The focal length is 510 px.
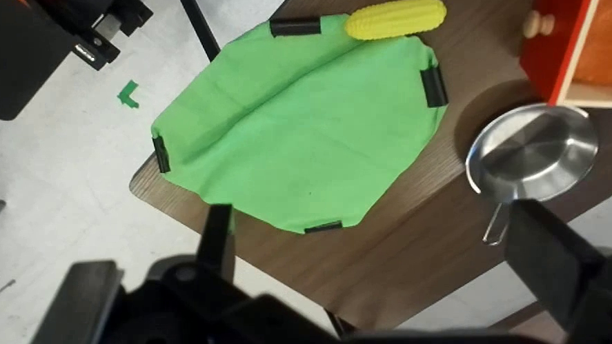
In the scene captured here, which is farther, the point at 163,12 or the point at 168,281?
the point at 163,12

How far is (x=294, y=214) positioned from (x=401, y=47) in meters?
0.25

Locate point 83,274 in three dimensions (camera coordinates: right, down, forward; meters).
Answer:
(-0.048, 0.022, 0.108)

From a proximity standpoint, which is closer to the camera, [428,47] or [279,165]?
[428,47]

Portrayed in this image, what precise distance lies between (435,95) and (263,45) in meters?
0.19

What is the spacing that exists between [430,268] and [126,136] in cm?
100.9

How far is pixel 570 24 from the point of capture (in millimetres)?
341

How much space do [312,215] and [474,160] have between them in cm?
20.7

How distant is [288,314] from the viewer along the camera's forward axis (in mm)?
92

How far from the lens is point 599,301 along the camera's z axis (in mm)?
99

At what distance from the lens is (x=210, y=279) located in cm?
11.1

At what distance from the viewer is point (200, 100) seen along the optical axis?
0.55 metres

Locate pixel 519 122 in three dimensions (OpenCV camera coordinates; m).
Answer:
(0.233, -0.055, 0.562)

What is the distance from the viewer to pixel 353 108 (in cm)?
55.4

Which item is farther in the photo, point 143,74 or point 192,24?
point 143,74

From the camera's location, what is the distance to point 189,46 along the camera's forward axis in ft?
4.06

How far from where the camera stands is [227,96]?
54.9 cm

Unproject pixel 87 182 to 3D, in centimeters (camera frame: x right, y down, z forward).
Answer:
(-66.8, 3.2, 152.3)

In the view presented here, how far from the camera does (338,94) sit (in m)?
0.54

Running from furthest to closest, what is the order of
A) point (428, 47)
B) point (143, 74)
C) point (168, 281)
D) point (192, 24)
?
1. point (143, 74)
2. point (192, 24)
3. point (428, 47)
4. point (168, 281)

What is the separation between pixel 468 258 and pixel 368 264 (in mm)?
135

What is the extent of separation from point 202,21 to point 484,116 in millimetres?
735

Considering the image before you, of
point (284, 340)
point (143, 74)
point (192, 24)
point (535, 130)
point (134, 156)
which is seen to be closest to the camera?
point (284, 340)
